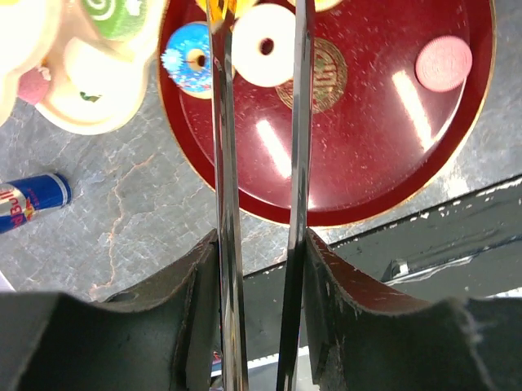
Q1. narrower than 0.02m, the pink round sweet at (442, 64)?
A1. No.

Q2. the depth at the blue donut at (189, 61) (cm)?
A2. 30.1cm.

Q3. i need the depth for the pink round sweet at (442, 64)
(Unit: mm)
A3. 278mm.

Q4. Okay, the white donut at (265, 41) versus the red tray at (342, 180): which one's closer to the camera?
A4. The white donut.

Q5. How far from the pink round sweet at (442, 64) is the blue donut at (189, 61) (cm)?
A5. 22.8cm.

